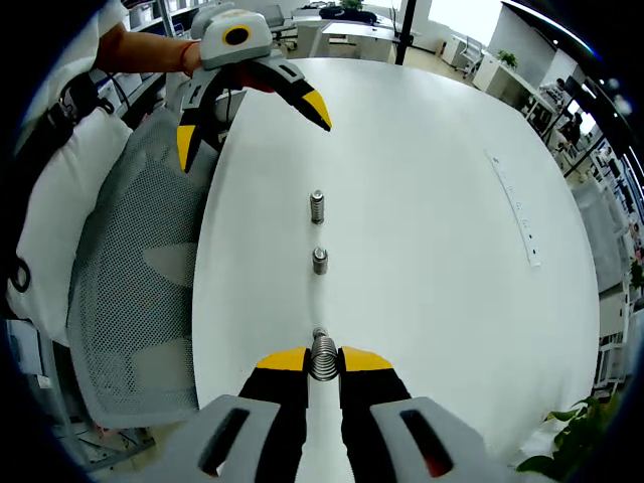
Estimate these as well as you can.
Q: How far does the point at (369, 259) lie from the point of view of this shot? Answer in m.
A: 0.263 metres from the camera.
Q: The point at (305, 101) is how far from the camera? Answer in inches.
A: 7.1 inches or so.
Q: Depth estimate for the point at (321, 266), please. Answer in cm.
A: The point at (321, 266) sits about 22.6 centimetres away.
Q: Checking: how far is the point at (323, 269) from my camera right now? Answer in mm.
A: Close to 238 millimetres.
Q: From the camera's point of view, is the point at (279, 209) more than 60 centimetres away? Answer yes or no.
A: No
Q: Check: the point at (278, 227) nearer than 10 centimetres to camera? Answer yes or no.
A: No
